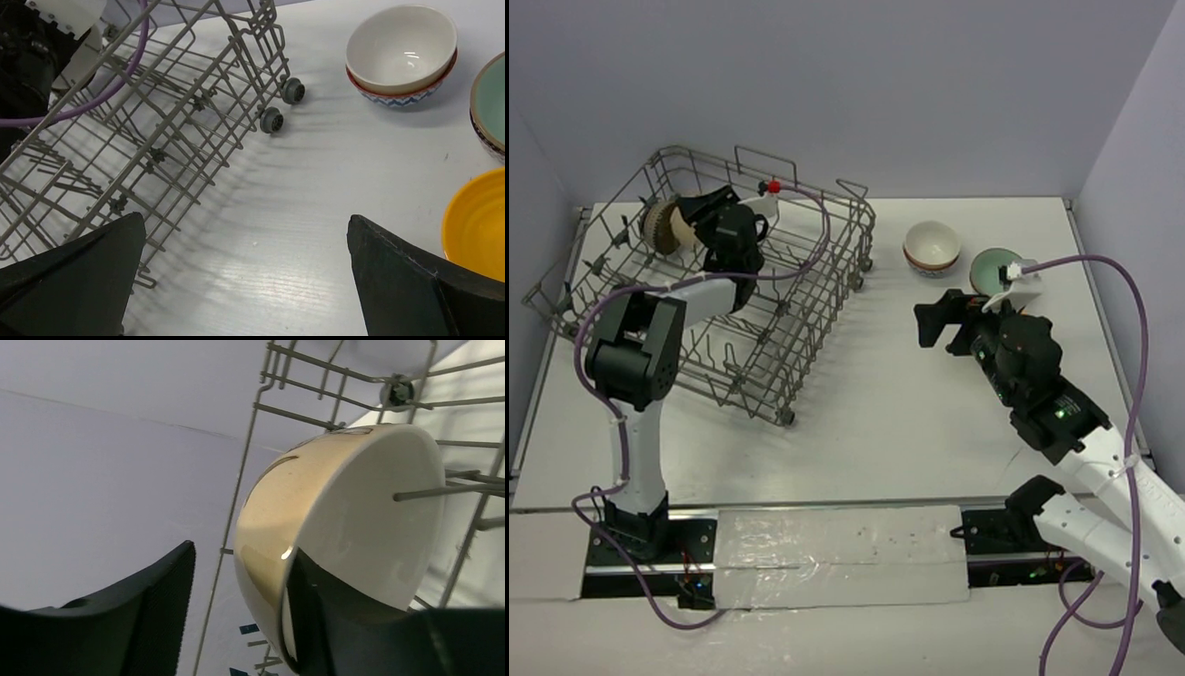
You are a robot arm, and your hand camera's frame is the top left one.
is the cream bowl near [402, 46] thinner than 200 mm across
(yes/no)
yes
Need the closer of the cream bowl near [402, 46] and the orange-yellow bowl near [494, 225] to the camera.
The orange-yellow bowl.
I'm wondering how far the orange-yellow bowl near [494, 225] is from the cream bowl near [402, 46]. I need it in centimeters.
My estimate is 23.9 cm.
